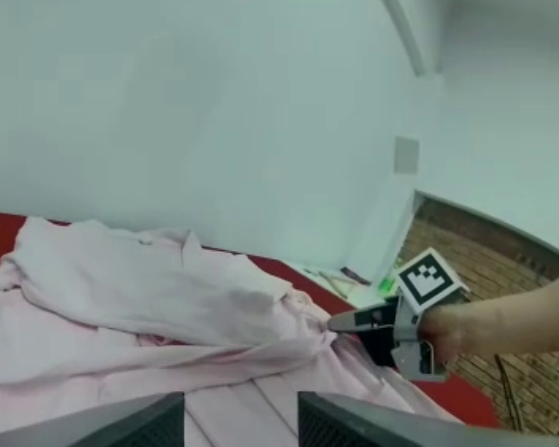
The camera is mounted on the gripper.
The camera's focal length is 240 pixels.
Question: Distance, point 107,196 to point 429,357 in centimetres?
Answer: around 64.4 cm

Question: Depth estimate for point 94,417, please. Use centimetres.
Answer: around 4.5 cm

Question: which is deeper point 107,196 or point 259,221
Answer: point 259,221

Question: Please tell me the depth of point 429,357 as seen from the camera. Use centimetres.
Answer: around 25.0 cm

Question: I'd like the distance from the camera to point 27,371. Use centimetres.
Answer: around 8.3 cm

